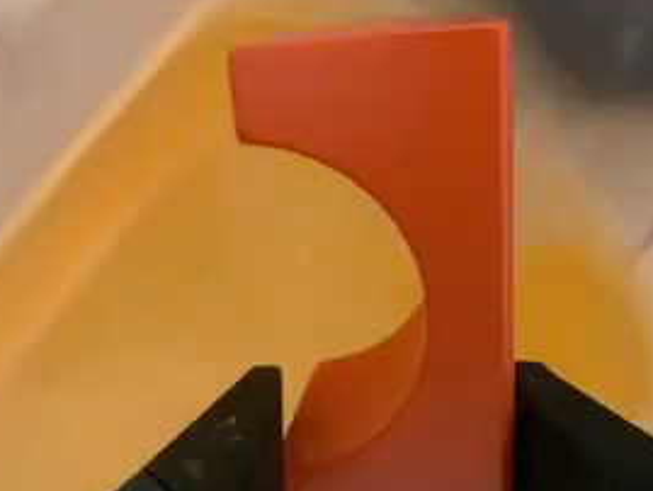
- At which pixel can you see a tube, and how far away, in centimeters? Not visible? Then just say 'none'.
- none
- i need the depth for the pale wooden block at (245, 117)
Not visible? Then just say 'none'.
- none
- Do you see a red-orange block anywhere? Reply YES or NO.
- YES
